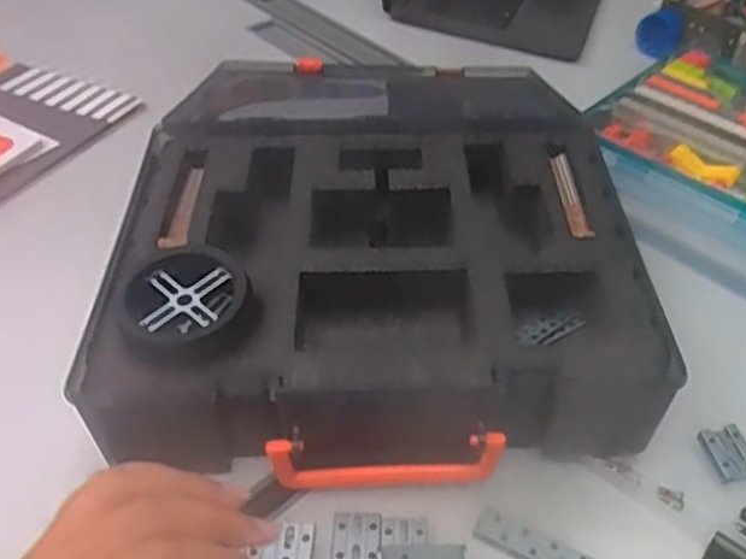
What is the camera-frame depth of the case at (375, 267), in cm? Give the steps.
Edge pixels: (69, 369), (684, 366)
Actual size parallel to the image plane ≈ 39.9 cm
Apparent size = √((684 - 69)² + (369 - 366)²) = 615 px
Focal length ≈ 720 px
Depth = focal length × actual size / apparent size = 720 × 39.9 / 615 = 46.7 cm
